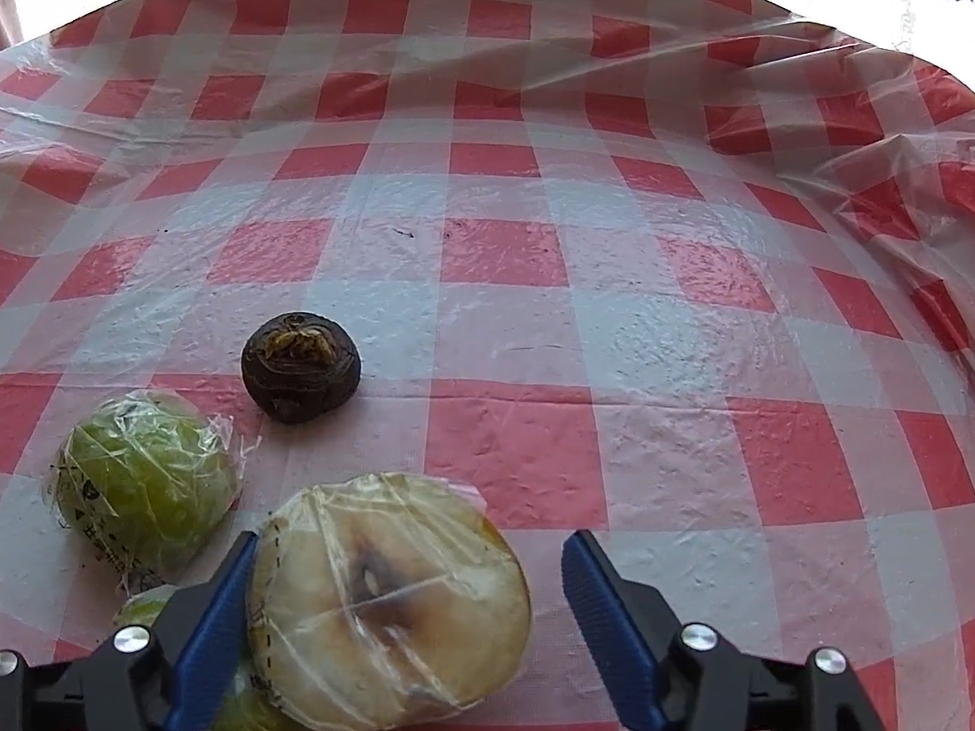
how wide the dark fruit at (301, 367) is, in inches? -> Approximately 1.5 in.
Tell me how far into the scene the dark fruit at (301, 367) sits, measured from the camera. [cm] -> Approximately 15.7 cm.
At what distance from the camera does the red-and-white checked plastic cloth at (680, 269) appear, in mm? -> Approximately 215 mm.
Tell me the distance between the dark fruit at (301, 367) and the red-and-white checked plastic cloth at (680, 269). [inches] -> Approximately 7.4 in.
